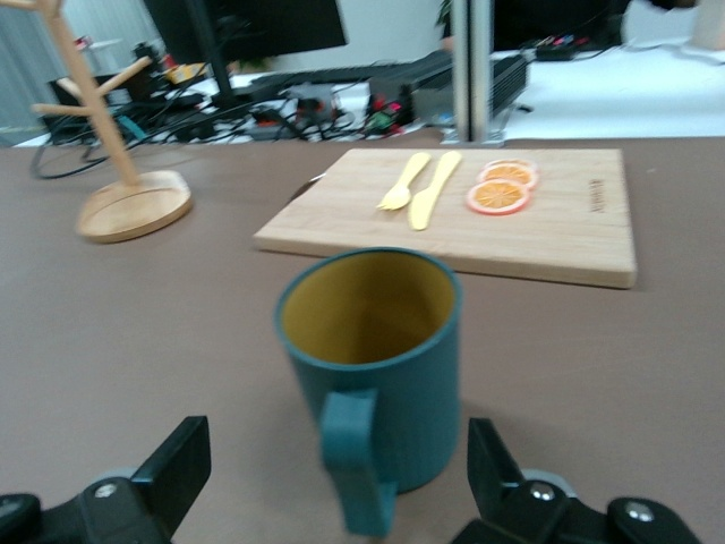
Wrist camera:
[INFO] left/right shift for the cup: right: 1.3 cm
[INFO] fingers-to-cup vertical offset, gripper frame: up: 2.6 cm
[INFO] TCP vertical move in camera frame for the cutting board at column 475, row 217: up
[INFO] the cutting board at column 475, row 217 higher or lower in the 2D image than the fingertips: higher
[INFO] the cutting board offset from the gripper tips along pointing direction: 24.5 cm
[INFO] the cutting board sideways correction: right: 10.9 cm
